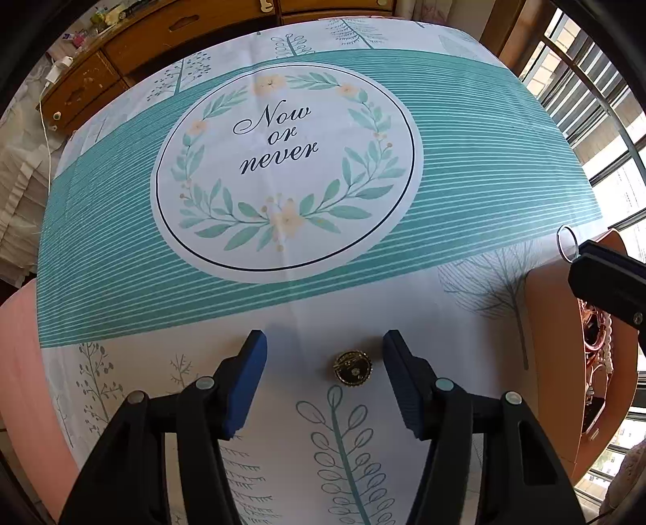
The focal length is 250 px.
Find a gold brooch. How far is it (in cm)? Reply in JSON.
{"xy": [352, 368], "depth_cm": 11.9}
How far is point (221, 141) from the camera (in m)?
0.15
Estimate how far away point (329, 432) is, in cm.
11.7
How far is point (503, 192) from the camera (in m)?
0.14
